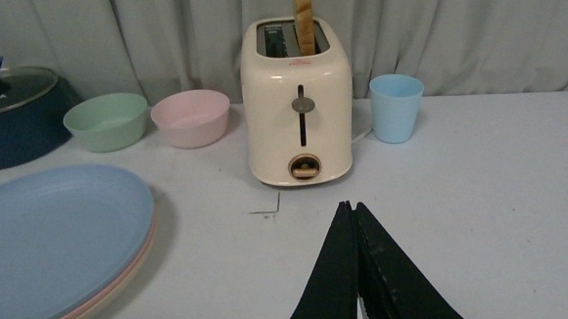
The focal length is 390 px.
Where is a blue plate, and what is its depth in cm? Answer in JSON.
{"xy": [59, 240], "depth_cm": 42.6}
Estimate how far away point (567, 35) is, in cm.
63.2
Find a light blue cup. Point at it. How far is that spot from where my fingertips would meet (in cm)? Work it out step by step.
Where the fingertips would meet: at (334, 209), depth ≈ 10.0 cm
Light blue cup: at (397, 106), depth ≈ 54.0 cm
Forward = object depth − fingertip depth = 54.0 − 10.0 = 44.0 cm
Right of the fingertips ≈ 12.0 cm
Down from the fingertips ≈ -4.5 cm
Straight-line distance = √(forward² + right² + down²) = √(44.0² + 12.0² + (-4.5)²) = 45.8 cm
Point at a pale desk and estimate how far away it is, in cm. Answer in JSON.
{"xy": [499, 177], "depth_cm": 51.2}
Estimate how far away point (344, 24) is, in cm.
58.8
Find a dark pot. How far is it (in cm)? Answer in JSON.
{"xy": [20, 118], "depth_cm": 53.3}
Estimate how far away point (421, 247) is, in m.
0.417
